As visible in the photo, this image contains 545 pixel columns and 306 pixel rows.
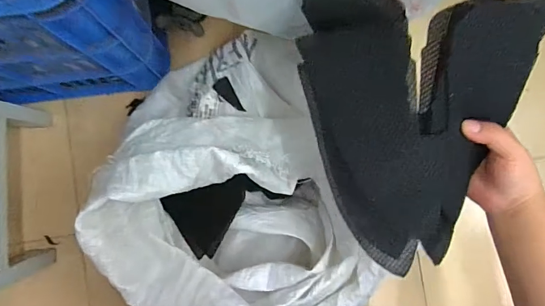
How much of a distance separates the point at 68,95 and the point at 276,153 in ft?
1.047

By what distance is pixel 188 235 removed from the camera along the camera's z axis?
50.8 cm

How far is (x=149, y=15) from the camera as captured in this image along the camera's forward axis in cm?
50.2

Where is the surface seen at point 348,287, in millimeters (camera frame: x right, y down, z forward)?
(94, 164, 461)

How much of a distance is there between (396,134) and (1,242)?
0.459 meters

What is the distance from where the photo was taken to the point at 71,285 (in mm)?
585

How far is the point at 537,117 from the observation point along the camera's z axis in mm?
786

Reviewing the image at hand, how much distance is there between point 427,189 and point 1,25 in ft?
1.368

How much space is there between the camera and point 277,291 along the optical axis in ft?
1.517

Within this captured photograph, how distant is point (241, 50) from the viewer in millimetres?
537

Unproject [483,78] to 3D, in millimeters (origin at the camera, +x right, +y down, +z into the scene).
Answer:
(189, -67, 321)

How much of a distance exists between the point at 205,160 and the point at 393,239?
22.9cm

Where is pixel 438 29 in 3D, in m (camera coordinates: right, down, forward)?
(0.146, -0.109, 0.316)

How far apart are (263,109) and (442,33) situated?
0.278 metres

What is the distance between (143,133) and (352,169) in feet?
0.909

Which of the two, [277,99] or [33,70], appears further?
[277,99]

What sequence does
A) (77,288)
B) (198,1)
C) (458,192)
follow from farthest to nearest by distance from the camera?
(77,288) → (458,192) → (198,1)

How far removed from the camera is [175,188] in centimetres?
44.0

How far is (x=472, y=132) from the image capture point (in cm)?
33.4

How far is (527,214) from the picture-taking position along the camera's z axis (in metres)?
0.340

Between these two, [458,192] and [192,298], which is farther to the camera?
[192,298]

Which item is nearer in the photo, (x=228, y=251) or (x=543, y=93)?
(x=228, y=251)

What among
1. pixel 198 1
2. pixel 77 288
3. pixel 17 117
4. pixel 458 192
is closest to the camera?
pixel 198 1
